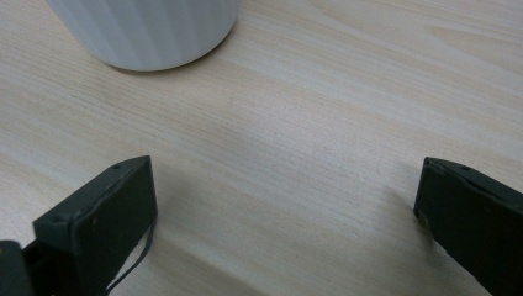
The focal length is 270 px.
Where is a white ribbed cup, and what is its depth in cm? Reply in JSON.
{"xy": [146, 35], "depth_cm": 10.3}
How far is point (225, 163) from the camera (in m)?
0.108
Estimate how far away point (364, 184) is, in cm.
10.4
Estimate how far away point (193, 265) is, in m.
0.091
